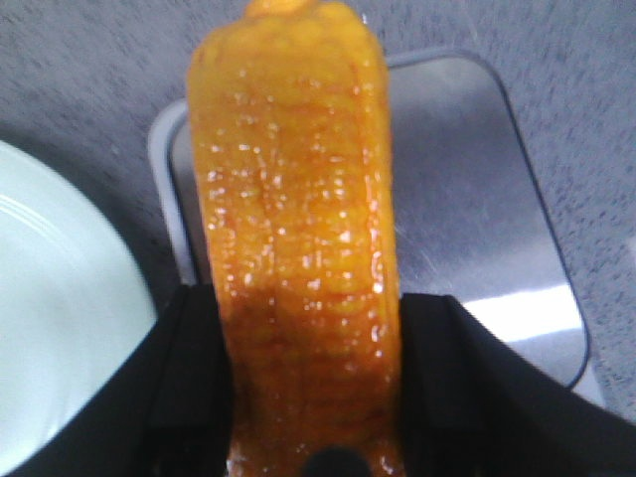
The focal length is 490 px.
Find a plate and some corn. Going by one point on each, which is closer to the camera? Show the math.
Plate: pixel (78, 310), depth ≈ 18.1 cm
Corn: pixel (288, 101), depth ≈ 8.8 cm
Comparison: 8.8 < 18.1
Closer: corn
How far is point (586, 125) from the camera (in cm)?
24.5
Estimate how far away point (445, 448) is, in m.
0.079
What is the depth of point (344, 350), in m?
0.092
